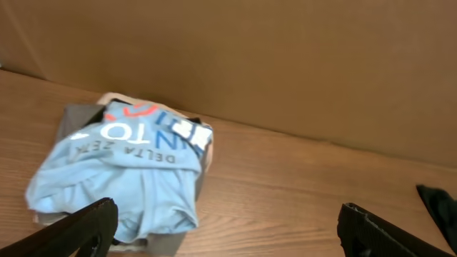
vertical distance from gripper axis to the grey garment seen at (161, 245) (gripper frame)? 289 mm down
lateral offset of the grey garment seen at (161, 245) from the gripper fingers? 120 mm to the left
How far is the light blue T-shirt seen at (127, 160) from the end effector fingertips? 266 mm
After going 100 mm forward, am I still short of the grey garment seen at (161, 245)? Yes
